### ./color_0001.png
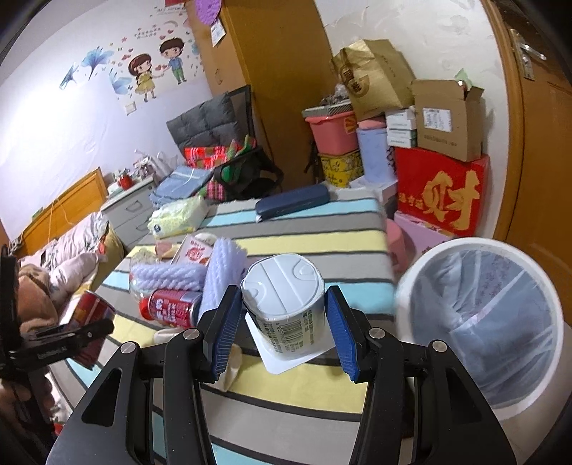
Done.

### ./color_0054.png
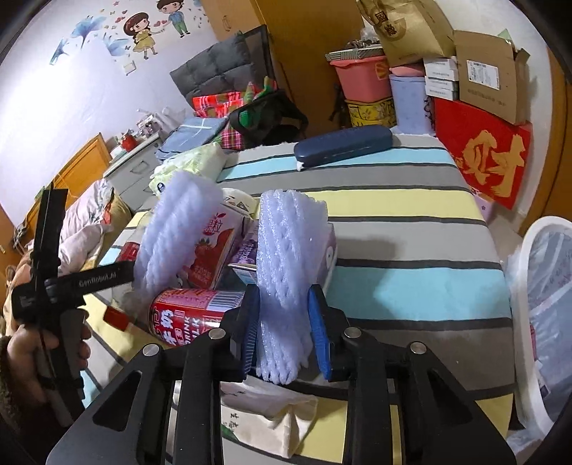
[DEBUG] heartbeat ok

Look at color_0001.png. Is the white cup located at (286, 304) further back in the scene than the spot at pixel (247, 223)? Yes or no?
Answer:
no
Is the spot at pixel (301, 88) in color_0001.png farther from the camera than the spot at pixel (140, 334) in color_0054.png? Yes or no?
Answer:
yes
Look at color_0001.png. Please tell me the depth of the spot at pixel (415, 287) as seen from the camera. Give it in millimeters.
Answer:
206mm
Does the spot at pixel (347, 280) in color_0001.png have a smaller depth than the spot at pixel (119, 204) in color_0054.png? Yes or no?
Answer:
yes
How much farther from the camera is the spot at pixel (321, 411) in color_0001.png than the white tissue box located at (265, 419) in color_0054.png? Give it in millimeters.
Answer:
35mm
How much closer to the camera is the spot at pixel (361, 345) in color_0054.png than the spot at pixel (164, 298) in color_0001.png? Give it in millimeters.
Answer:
156mm
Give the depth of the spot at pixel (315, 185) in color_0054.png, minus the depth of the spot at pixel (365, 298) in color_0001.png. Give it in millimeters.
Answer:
44mm
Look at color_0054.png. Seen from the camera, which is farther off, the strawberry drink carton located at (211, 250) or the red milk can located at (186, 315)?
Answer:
the strawberry drink carton
